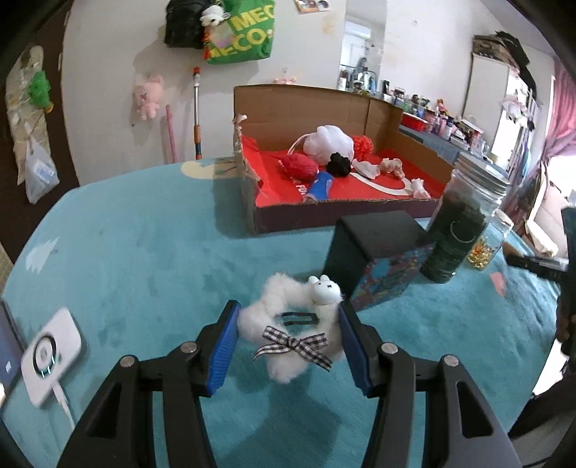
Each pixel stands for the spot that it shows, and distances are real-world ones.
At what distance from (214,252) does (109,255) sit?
128mm

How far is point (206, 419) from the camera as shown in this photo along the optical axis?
3.84 inches

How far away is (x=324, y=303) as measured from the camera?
11.6 centimetres

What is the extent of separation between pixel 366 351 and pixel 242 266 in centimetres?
13.9

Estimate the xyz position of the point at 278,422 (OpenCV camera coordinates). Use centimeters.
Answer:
(-0.6, 10.3, 10.3)

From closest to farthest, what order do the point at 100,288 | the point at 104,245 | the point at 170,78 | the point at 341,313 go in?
the point at 341,313, the point at 100,288, the point at 104,245, the point at 170,78

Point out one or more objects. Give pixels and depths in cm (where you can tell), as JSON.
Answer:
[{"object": "black-topped patterned box", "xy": [377, 259], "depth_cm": 11.9}, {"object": "white charger", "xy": [50, 356]}, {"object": "fluffy white hair scrunchie", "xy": [288, 324], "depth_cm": 11.7}]

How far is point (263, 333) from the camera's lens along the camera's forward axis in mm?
102

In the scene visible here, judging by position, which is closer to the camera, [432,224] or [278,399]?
[278,399]

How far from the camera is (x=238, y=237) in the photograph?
8.70 inches

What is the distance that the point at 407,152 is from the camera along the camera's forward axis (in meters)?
0.40

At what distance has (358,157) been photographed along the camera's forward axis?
395mm

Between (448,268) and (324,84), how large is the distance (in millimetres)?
1327

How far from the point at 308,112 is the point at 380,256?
0.38 m

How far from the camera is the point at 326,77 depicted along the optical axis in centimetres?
101.0

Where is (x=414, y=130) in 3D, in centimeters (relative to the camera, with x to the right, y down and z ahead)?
(66.8, -63.6, 90.7)

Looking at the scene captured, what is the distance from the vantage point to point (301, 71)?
37.70 inches

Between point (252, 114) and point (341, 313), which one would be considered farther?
point (252, 114)
